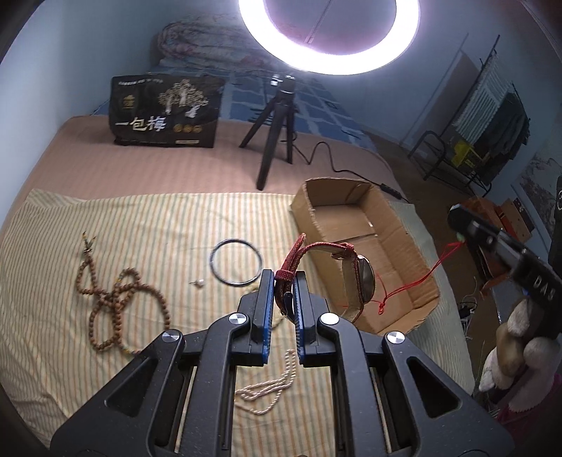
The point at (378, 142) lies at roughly 65.8 in from the camera.
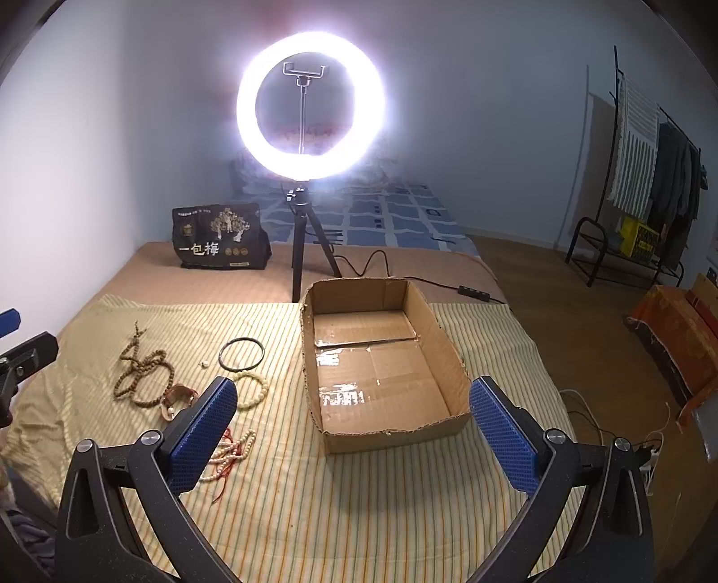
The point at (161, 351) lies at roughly 13.9 in from the camera.
